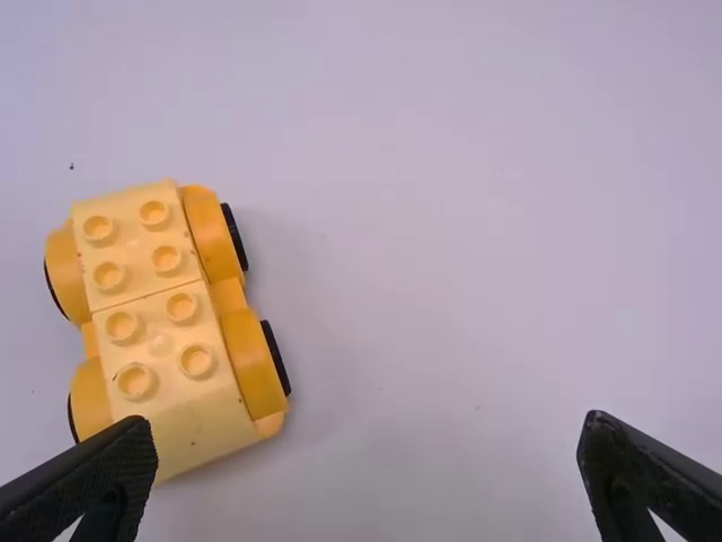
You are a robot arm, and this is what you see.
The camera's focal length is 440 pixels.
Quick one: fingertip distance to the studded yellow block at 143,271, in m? 0.082
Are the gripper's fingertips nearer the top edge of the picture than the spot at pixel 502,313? no
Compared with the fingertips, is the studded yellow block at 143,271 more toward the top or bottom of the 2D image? top
